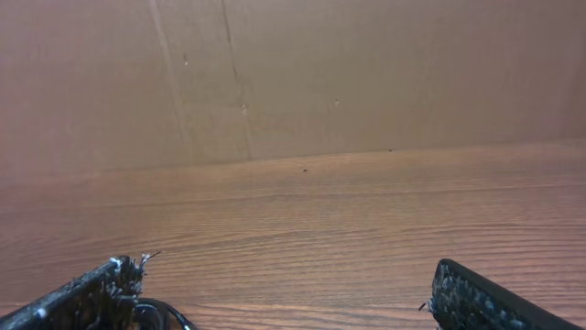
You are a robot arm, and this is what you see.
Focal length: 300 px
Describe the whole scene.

A brown surface with a wood-grain pattern stretches across the view, with a plain tan panel standing behind it. Two dark gripper fingers poke in from the lower left and lower right corners. A black, curved, cable-like object is visible near the left finger.

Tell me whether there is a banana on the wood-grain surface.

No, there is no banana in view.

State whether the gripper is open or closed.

Open

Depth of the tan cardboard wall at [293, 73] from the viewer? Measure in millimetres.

The depth is 579 millimetres.

